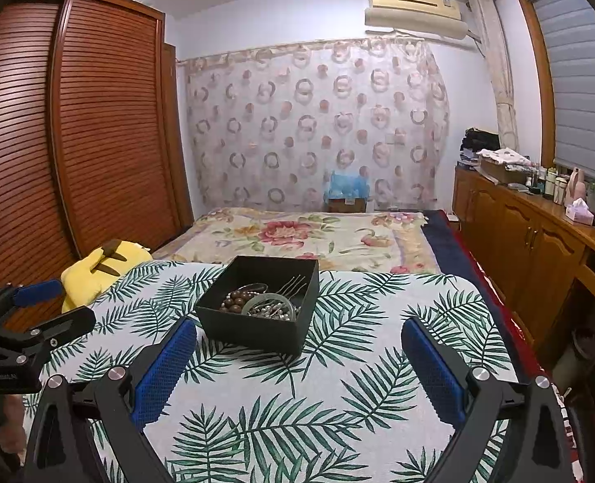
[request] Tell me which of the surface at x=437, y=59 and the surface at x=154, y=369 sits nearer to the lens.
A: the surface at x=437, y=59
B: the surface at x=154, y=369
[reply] B: the surface at x=154, y=369
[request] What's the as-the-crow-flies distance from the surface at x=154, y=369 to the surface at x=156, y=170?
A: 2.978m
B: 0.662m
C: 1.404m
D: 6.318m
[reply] C: 1.404m
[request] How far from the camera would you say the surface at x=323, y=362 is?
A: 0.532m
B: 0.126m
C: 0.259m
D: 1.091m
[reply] C: 0.259m
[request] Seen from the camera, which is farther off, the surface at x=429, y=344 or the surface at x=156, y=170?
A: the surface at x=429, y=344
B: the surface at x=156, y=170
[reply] B: the surface at x=156, y=170
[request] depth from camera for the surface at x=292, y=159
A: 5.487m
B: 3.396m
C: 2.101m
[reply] C: 2.101m
